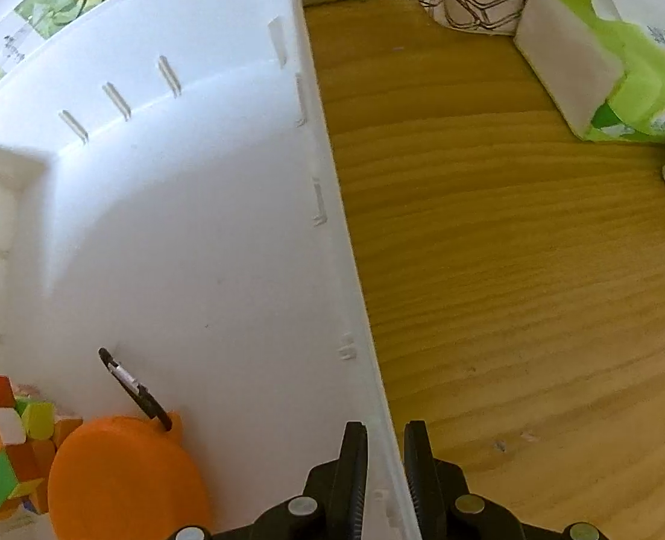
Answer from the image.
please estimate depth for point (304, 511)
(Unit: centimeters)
Looks like 7.9 centimeters.
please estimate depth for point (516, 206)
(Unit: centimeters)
Looks like 23.4 centimeters.
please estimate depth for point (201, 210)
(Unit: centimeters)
Looks like 22.8 centimeters.
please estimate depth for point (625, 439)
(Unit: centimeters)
Looks like 18.1 centimeters.
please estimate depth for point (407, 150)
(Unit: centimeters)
Looks like 25.2 centimeters.
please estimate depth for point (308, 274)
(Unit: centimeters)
Looks like 20.7 centimeters.
